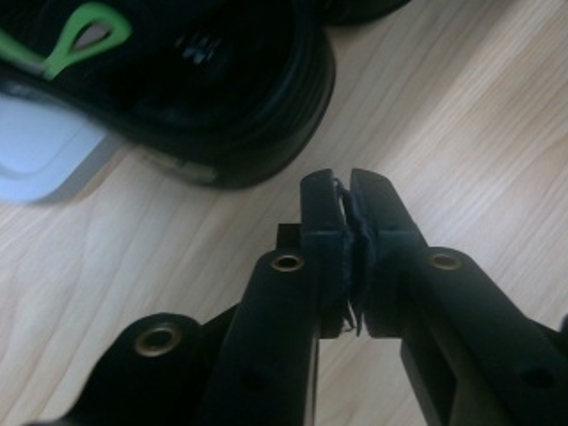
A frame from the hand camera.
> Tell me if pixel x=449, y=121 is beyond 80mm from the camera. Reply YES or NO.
YES.
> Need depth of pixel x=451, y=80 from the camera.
153mm.
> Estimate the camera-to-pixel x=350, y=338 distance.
149mm.
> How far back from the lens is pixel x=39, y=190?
149mm.
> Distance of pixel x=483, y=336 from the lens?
56mm.
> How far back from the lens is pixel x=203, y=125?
121mm.
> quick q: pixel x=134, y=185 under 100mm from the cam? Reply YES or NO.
NO.
